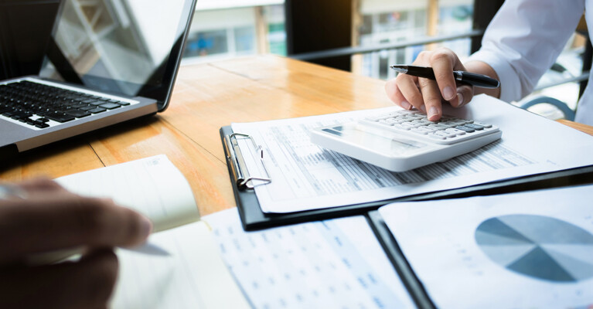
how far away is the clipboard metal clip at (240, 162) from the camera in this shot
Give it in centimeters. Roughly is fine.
47 centimeters.
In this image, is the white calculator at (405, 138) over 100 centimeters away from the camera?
No.
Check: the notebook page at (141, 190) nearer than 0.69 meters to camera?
Yes.
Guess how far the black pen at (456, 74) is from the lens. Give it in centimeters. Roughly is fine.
60 centimeters.
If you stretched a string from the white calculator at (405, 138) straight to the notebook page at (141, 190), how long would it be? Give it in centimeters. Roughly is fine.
25 centimeters.
